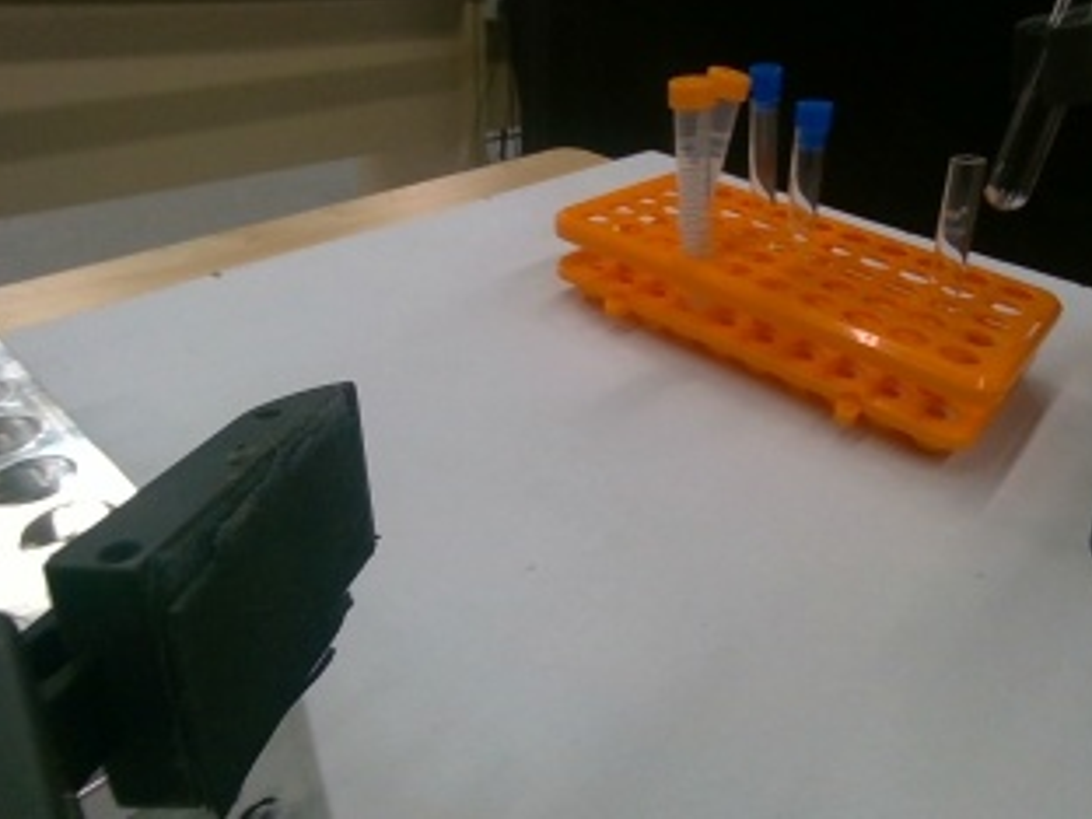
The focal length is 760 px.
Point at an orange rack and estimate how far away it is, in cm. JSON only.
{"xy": [894, 334], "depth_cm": 33.5}
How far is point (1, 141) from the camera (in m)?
1.240
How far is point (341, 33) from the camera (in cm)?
157.4
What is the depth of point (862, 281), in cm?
37.6
